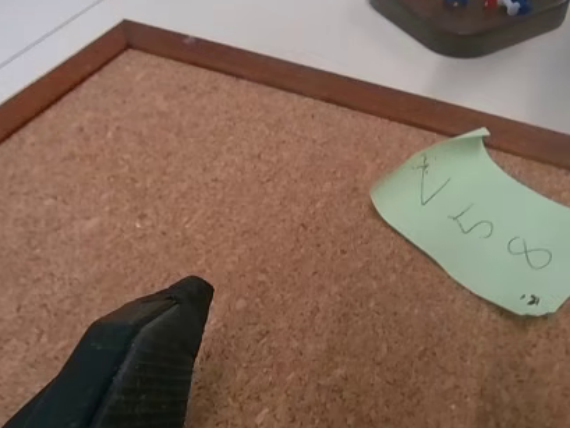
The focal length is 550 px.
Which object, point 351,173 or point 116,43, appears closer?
point 351,173

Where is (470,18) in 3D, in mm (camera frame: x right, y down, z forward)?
(92, -97, 271)

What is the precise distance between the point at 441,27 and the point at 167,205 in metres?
0.162

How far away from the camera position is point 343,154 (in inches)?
8.12

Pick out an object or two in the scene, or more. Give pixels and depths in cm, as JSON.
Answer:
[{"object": "tray", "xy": [470, 25], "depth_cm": 26.5}]

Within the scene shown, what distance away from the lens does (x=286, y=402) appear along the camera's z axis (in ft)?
0.458

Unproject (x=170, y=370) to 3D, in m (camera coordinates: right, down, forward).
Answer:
(-0.017, 0.024, 0.084)

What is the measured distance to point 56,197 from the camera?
202mm

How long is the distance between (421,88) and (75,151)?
0.492 feet

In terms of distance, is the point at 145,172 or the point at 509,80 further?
the point at 509,80

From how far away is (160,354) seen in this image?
0.081 metres

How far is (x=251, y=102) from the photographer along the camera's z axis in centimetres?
23.3

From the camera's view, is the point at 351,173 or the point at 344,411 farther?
the point at 351,173

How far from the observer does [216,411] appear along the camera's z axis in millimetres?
140

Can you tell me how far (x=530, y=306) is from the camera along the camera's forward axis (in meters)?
0.150

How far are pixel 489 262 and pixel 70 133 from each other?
16.7 centimetres

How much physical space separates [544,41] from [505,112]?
6.9cm

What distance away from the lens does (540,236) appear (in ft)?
0.554
